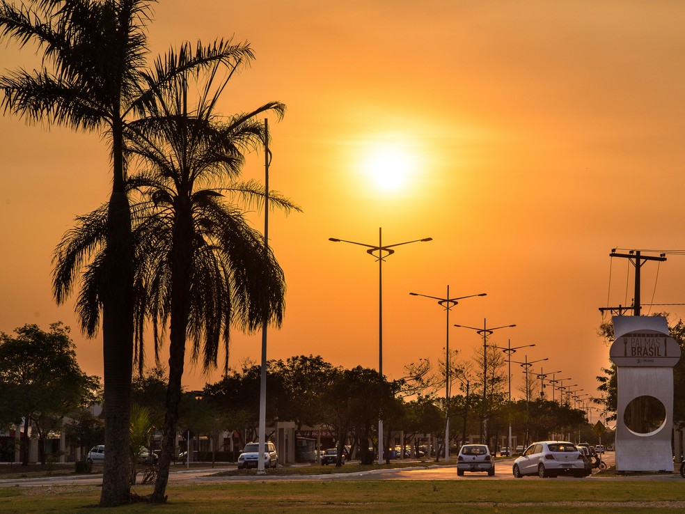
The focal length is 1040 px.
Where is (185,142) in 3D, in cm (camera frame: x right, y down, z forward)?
(-371, -271, 2452)

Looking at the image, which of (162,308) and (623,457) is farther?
(623,457)

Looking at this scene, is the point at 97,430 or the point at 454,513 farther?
the point at 97,430

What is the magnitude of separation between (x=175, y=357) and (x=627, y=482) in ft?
60.8

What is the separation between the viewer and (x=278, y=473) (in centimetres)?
4744

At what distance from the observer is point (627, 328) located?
1930 inches

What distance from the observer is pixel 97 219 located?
24281mm

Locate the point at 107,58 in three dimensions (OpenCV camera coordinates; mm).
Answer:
(-5296, -4480, 23359)

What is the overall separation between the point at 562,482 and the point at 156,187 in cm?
1871

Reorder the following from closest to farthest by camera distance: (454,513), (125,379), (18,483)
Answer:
(454,513) → (125,379) → (18,483)

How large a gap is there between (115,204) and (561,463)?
85.1ft

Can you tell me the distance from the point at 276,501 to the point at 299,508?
2.92 metres

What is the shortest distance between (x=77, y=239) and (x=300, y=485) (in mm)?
12359

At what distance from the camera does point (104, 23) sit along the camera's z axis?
77.0ft

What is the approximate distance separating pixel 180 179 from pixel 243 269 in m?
2.63

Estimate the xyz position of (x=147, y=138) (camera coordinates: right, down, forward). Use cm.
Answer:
(-466, -284, 2480)

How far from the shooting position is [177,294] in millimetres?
24219

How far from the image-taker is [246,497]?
26.4m

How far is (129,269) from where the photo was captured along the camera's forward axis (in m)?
23.7

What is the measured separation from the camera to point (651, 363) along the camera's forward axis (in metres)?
48.6

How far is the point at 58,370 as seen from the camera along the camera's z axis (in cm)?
6944

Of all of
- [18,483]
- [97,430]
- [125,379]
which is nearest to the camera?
[125,379]

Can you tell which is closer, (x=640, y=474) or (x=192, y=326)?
(x=192, y=326)
